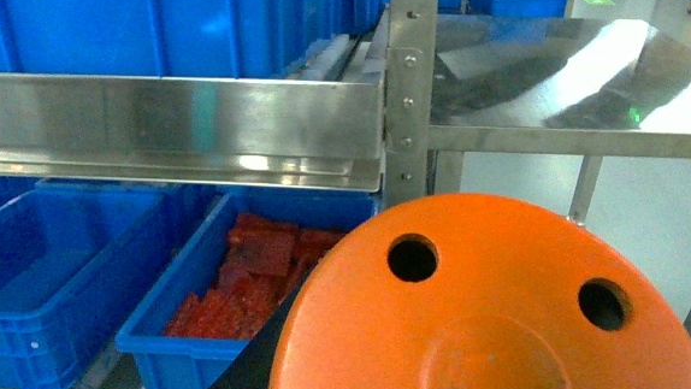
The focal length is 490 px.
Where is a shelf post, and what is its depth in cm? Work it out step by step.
Pixel: (413, 35)
Endpoints: (388, 36), (434, 38)
Span in pixels = sqrt((434 - 388)^2 + (38 - 36)^2) = 46 px
Real span: about 4.9 cm
Depth = focal length * real span / span in pixels = 490 * 4.9 / 46 = 52.2 cm
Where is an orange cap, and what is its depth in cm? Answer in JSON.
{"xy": [497, 349], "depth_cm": 7.5}
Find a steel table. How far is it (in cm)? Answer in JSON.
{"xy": [583, 86], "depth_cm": 77.6}
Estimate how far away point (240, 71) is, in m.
0.412
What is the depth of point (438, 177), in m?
0.685
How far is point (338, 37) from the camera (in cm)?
81.7
